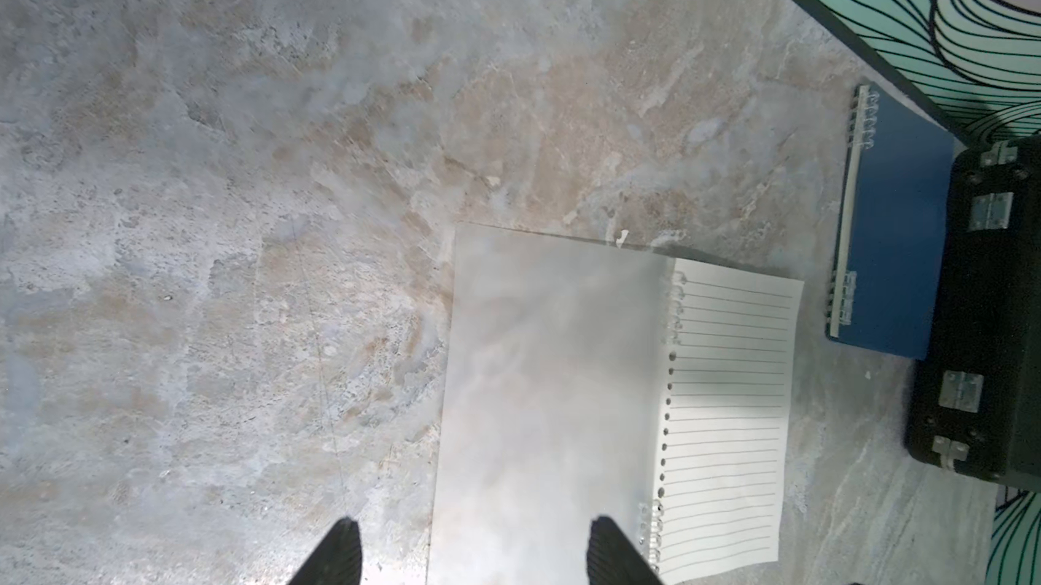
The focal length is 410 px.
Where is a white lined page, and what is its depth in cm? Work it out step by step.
Position in the image: (732, 310)
Endpoints: (709, 574), (737, 270)
Size in the image = sqrt((737 - 709)^2 + (574 - 270)^2) = 305 px
Real size ≈ 21.2 cm
Distance from the camera = focal length * real size / size in the image = 410 * 21.2 / 305 = 28.5 cm
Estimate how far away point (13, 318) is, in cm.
16.4
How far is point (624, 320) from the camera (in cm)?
27.0
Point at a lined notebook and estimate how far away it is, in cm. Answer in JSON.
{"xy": [618, 387], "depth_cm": 27.0}
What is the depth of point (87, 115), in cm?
17.0
